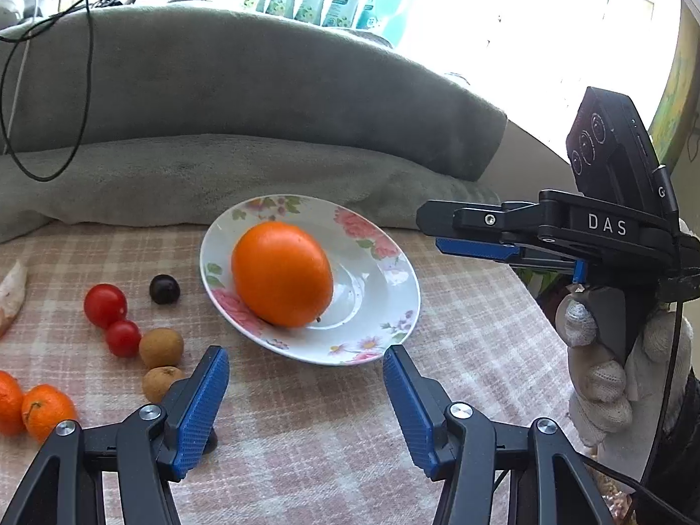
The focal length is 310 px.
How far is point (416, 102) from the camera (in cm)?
30.7
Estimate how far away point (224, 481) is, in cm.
14.3
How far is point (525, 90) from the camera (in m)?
1.148
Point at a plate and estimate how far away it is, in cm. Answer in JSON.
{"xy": [394, 309], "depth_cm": 24.4}
